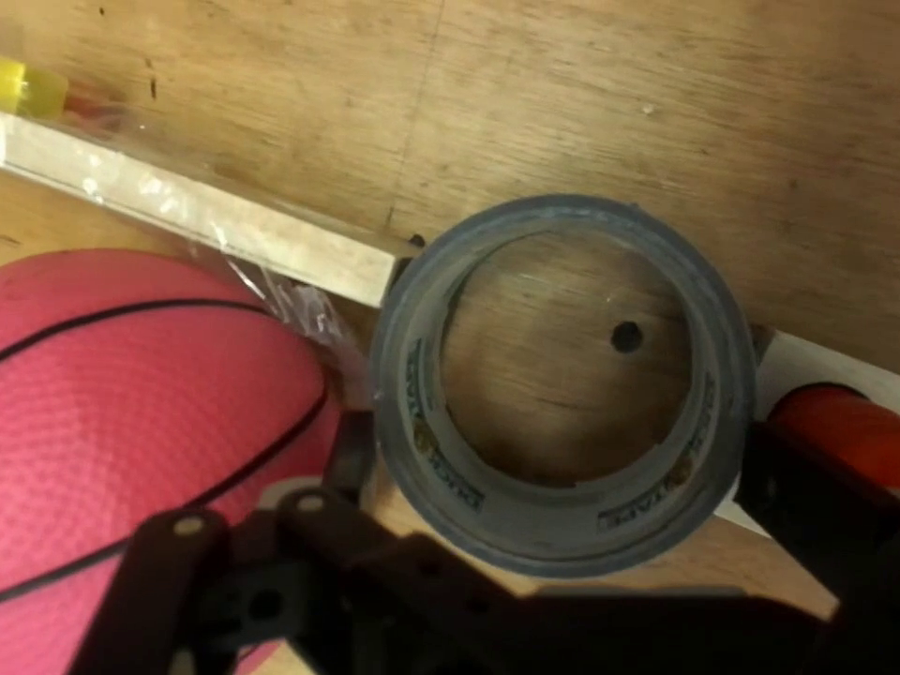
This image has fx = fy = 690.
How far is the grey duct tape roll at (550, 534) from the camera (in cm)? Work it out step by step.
Physical size ≈ 8.8 cm
Opposite edges: (377, 403), (755, 368)
Apparent size = √((755 - 377)² + (403 - 368)²) = 380 px
Depth = focal length × physical size / apparent size = 690 × 8.8 / 380 = 16.0 cm
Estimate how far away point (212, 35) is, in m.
0.218
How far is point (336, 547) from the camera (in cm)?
10.2
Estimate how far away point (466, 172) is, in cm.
20.6
